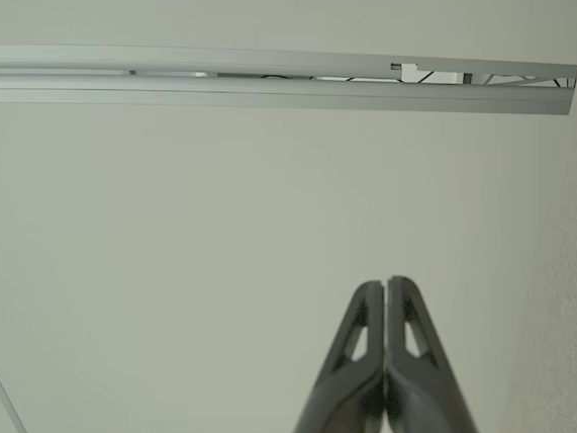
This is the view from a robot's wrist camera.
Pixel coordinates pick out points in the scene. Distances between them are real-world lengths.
point (431, 274)–point (281, 204) distance: 10.4 in.
distance camera to point (431, 274): 30.5 in.
camera-to-point (479, 107) distance: 25.8 in.
measured depth of point (260, 349): 34.6 in.
point (332, 141) z distance from camera: 27.4 in.
